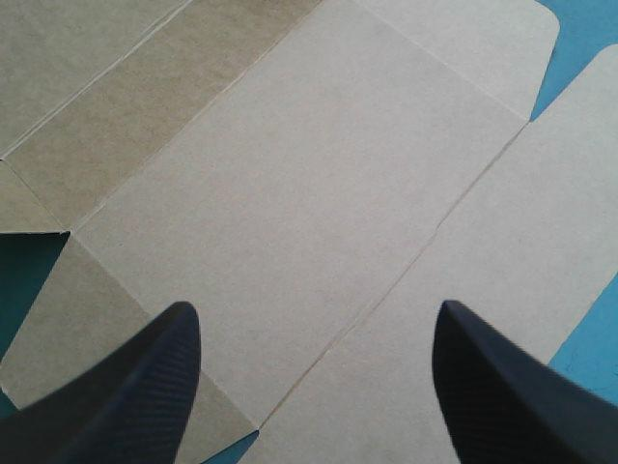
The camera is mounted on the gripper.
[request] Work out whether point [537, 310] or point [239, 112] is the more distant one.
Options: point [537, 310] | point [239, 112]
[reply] point [239, 112]
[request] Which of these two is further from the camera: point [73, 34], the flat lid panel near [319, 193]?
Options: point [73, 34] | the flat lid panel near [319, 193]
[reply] point [73, 34]
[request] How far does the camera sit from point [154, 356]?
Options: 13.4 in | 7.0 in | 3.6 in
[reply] 3.6 in
